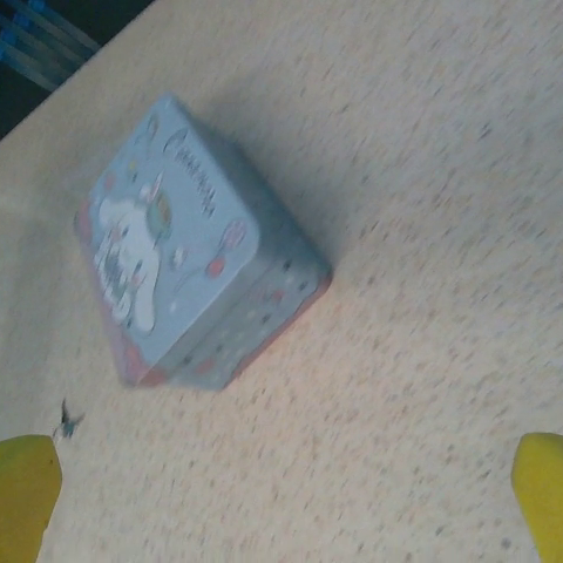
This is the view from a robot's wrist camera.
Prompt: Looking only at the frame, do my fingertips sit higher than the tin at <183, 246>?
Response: No.

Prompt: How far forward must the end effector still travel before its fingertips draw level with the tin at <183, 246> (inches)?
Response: 7.2 in ahead.

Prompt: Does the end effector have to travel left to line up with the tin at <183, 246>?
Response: Yes.

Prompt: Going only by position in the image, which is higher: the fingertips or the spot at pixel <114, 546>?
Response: In the image, the fingertips appear higher than the spot at pixel <114, 546>.

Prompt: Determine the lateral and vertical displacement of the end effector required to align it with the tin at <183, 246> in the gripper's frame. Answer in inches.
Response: You'd move 2.2 in left and 1.0 in down.

